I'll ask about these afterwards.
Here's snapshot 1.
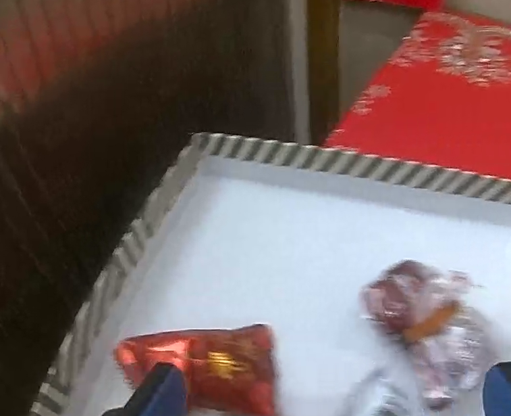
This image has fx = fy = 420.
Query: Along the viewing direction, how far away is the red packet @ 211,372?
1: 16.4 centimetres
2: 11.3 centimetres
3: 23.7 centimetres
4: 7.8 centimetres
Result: 1
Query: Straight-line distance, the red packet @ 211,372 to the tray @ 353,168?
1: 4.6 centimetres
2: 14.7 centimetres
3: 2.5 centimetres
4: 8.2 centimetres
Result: 2
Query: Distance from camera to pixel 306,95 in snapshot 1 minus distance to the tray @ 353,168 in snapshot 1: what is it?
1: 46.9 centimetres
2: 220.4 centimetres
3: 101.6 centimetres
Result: 1
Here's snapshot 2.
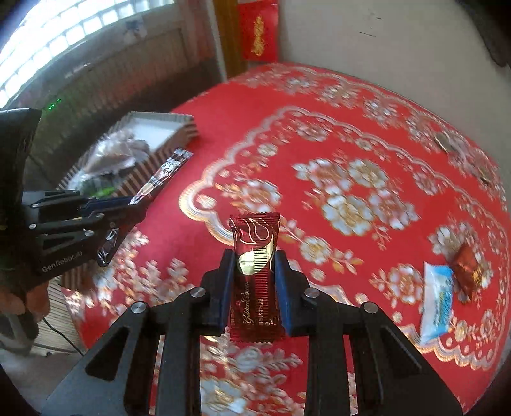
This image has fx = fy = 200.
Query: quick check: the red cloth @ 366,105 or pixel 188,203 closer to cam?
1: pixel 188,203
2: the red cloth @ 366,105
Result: 1
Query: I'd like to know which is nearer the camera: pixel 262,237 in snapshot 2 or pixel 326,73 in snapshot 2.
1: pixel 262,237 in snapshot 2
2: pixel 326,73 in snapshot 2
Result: 1
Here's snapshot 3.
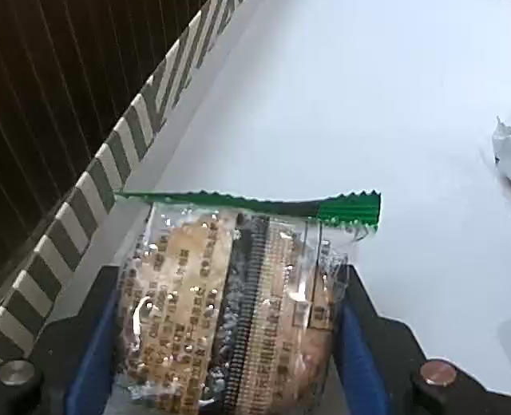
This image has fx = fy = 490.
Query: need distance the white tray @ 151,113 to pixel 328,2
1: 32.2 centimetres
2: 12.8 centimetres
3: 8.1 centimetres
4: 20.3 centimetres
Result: 2
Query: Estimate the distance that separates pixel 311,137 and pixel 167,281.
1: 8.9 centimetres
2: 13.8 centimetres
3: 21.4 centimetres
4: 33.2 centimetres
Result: 1
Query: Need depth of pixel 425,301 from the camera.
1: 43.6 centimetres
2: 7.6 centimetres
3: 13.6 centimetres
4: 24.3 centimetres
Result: 3
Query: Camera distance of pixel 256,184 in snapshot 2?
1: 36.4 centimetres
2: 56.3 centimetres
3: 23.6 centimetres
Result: 3
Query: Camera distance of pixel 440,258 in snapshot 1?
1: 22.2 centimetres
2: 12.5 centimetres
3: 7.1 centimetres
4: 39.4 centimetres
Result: 1
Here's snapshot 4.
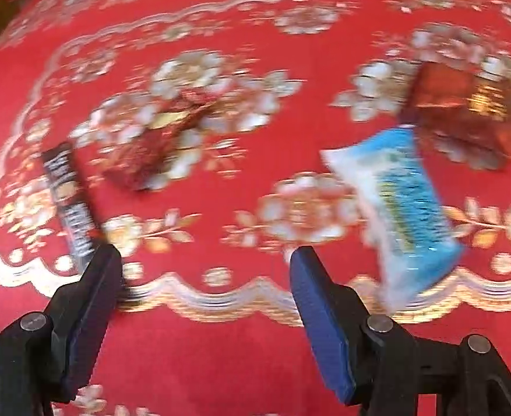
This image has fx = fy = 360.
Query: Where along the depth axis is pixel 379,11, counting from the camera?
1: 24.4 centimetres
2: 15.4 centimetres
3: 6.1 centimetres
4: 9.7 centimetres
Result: 1
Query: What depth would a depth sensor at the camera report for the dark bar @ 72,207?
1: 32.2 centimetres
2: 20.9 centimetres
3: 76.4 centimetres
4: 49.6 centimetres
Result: 2
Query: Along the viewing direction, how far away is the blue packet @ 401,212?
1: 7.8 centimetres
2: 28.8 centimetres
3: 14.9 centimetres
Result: 3
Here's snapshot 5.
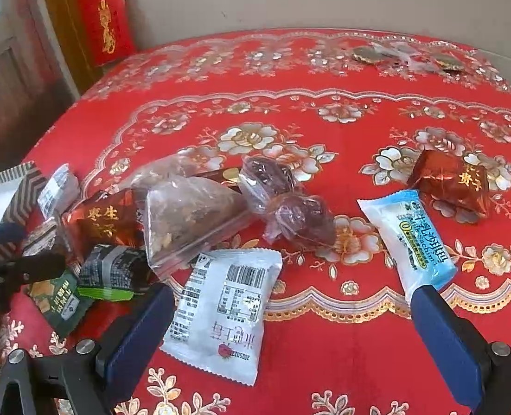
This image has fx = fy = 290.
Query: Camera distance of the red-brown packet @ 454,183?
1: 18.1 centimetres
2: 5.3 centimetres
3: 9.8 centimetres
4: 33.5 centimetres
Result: 1
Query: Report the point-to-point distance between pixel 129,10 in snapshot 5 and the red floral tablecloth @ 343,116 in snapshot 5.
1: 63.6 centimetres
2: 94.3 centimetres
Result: 1
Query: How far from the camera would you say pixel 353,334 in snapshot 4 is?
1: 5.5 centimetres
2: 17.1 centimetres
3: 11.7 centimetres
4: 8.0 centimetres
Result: 4
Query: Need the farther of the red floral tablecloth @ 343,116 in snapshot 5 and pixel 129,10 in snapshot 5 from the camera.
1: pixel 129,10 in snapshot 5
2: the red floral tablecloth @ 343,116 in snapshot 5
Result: 1
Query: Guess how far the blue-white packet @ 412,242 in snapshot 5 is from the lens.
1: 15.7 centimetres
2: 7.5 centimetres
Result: 1
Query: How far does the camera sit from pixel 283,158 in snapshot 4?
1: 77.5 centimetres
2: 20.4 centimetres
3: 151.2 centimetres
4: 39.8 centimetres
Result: 2
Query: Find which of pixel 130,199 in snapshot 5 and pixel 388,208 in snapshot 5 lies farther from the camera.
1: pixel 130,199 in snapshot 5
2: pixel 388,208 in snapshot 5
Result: 1
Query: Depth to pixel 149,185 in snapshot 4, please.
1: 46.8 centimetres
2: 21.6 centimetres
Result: 2
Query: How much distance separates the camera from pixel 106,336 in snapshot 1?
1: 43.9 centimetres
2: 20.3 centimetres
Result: 2
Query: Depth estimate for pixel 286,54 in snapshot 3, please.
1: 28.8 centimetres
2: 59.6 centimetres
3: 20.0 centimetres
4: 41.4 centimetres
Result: 3
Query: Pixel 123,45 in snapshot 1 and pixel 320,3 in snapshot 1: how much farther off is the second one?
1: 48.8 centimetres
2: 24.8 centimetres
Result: 2
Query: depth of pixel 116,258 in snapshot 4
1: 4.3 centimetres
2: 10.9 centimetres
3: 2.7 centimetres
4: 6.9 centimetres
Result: 2
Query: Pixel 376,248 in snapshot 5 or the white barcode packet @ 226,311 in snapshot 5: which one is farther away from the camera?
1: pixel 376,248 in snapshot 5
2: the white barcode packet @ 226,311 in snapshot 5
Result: 1
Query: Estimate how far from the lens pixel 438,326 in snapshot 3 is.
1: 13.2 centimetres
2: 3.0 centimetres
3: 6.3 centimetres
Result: 1
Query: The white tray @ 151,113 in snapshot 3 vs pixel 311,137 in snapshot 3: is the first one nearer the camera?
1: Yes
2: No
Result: 1
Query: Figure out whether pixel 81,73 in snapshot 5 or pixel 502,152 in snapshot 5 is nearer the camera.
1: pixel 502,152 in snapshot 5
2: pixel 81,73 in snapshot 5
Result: 1
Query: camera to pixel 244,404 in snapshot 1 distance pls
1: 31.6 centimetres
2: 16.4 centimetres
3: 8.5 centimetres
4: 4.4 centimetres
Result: 2
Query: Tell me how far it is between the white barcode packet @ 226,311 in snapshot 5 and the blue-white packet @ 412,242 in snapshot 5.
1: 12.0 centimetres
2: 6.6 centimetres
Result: 1
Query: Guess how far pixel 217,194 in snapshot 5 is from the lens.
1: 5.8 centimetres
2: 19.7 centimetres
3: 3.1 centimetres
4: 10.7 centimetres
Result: 2
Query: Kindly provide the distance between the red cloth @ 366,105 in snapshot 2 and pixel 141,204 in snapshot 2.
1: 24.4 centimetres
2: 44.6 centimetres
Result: 2
